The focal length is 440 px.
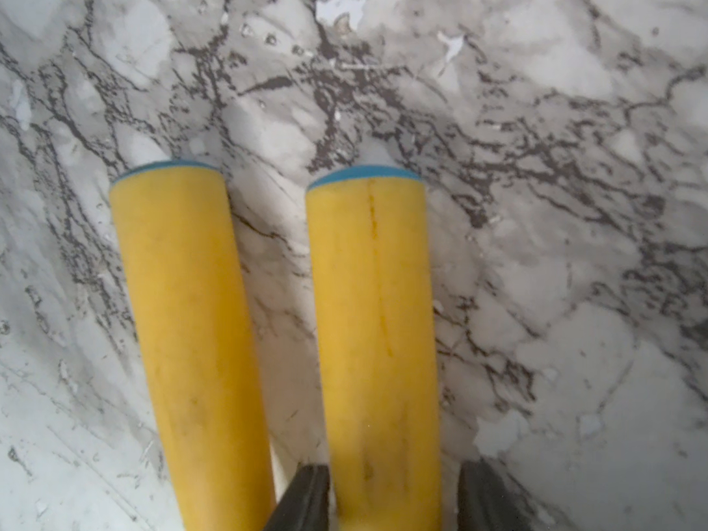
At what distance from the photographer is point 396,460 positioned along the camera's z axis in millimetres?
85

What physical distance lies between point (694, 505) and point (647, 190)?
6.0 cm

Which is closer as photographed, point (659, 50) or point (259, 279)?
point (659, 50)

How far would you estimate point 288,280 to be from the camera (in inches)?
4.37

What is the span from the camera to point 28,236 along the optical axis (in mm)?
138

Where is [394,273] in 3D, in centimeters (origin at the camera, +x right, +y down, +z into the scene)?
(0.8, 0.1, 8.3)

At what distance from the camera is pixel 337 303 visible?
0.278ft

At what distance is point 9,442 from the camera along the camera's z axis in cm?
14.8

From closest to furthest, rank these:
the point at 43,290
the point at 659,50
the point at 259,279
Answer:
the point at 659,50 < the point at 259,279 < the point at 43,290

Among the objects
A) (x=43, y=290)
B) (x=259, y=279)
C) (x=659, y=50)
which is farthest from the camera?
(x=43, y=290)

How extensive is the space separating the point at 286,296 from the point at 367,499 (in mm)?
47

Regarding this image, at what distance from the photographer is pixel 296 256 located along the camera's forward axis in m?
0.11

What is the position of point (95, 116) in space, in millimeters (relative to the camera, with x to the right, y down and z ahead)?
(-72, -39, 126)

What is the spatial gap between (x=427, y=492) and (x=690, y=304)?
0.205 ft

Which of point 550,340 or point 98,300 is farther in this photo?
point 98,300

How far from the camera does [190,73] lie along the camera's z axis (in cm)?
11.5

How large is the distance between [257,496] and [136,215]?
6.2cm

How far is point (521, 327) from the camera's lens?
94mm

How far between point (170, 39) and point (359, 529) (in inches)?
4.67

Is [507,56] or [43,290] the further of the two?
[43,290]

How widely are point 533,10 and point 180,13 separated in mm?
88

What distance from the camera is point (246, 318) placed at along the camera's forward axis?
10.3 centimetres

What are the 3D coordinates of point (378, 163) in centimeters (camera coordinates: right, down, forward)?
(0.6, -2.2, 10.1)
